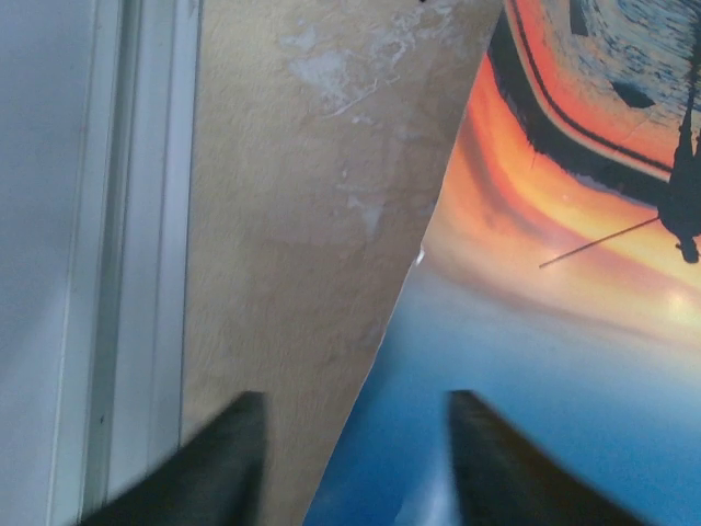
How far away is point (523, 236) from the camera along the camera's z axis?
0.494 feet

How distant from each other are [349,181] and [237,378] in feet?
0.23

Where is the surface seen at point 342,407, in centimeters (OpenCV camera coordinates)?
(-0.3, 4.3, 13.0)

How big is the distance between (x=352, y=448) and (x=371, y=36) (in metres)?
0.14

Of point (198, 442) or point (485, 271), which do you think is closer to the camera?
point (198, 442)

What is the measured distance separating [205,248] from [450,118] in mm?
96

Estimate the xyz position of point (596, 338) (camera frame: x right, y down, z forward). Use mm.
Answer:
(85, 26, 148)

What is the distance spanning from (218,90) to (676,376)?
0.19 meters

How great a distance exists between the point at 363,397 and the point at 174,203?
84 mm

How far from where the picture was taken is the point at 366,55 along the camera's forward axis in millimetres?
152

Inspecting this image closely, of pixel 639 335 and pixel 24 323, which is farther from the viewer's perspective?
pixel 639 335

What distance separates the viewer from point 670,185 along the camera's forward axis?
0.16 meters

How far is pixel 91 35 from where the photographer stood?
0.14 meters

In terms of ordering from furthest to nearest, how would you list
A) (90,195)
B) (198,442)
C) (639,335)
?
1. (639,335)
2. (90,195)
3. (198,442)

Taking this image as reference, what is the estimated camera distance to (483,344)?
141 millimetres

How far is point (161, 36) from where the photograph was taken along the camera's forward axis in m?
0.14

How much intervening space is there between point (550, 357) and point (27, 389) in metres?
0.16

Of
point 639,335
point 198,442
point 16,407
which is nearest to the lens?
point 198,442

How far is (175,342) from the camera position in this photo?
126 mm

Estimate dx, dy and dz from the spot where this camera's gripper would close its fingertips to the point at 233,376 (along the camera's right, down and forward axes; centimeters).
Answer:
(-3.6, -0.1, 3.1)

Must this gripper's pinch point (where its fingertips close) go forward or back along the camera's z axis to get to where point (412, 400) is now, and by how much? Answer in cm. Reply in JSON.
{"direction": "forward", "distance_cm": 3.9}

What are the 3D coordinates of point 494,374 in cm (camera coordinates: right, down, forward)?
(4.7, 3.6, 14.0)

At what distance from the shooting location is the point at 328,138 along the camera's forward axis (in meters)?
0.14

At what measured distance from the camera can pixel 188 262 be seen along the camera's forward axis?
0.13m

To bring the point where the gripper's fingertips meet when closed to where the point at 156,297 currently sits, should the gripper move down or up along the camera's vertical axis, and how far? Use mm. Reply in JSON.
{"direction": "up", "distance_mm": 24}

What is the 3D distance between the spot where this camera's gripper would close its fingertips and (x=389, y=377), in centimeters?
4.0

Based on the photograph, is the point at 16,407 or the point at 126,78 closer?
the point at 16,407
